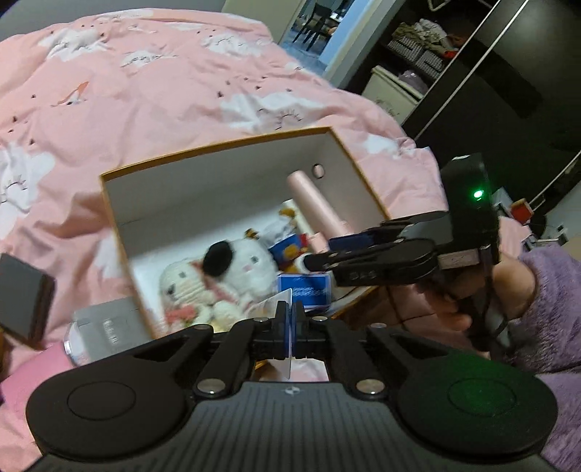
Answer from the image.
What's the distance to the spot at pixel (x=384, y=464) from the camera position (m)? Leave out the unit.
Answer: 0.035
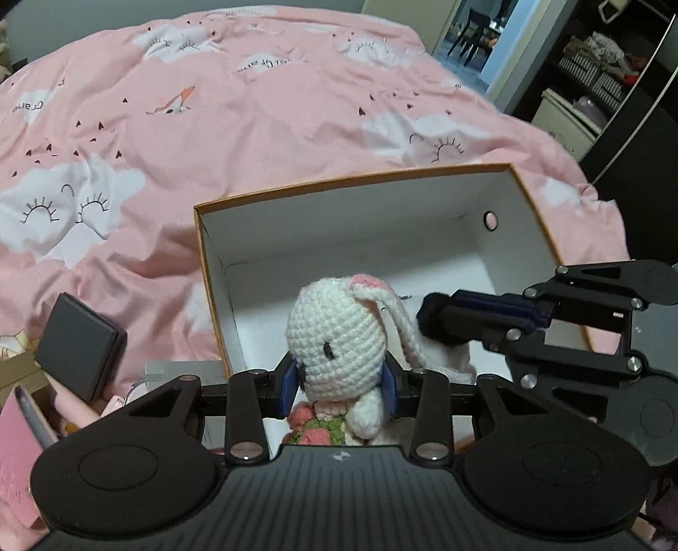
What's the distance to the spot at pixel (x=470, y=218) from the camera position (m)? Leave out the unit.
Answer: 0.359
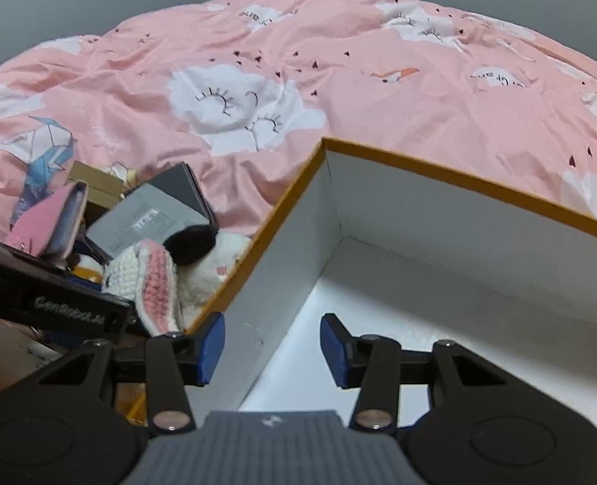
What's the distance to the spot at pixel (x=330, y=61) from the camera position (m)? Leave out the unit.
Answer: 0.536
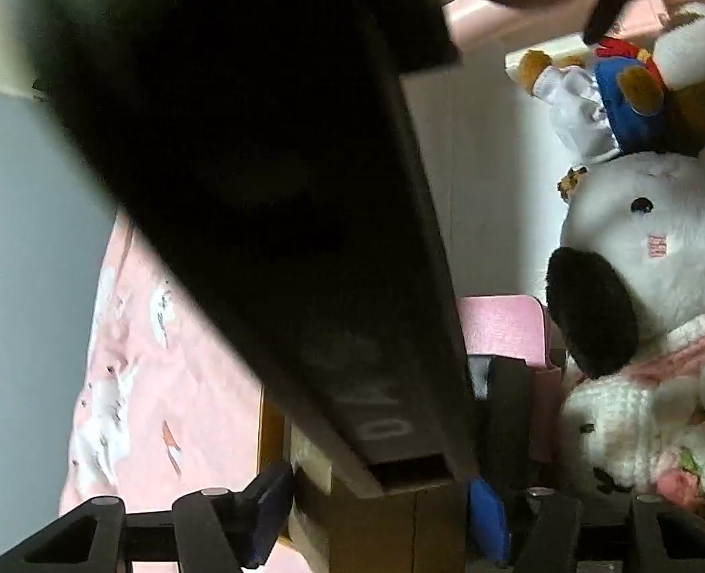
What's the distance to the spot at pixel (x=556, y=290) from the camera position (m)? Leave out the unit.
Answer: 0.145
